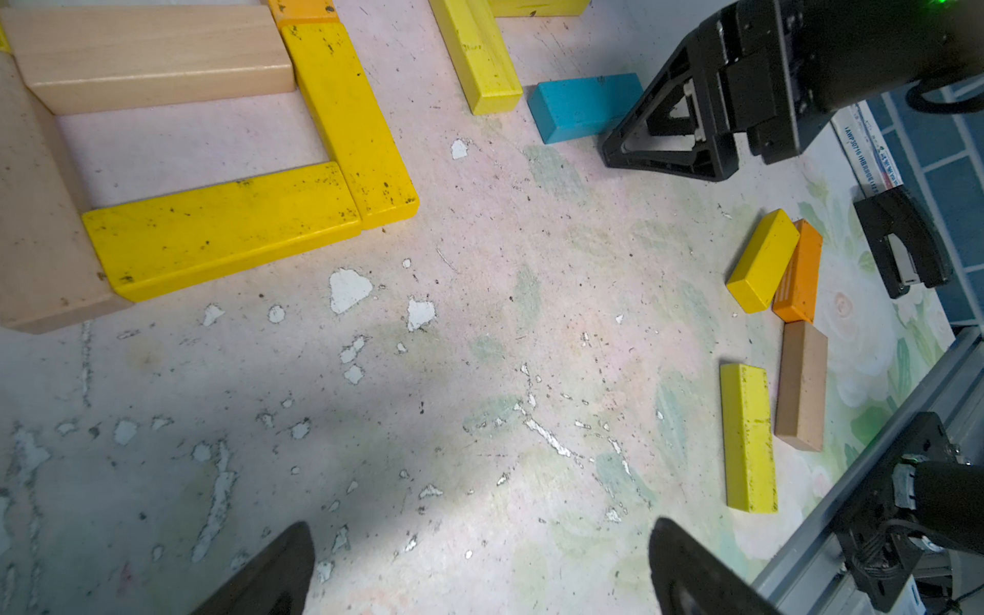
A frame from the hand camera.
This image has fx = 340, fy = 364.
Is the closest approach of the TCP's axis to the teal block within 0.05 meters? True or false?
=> false
